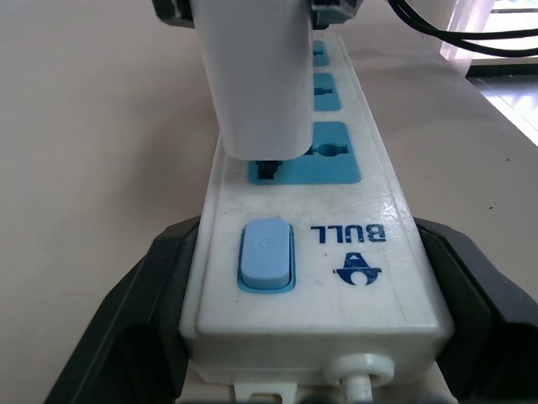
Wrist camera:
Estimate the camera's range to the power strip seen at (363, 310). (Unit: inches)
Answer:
2.7 inches
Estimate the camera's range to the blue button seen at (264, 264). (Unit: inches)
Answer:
2.9 inches
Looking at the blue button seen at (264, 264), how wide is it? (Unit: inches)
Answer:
0.4 inches
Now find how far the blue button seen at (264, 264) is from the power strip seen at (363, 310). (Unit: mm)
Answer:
23 millimetres
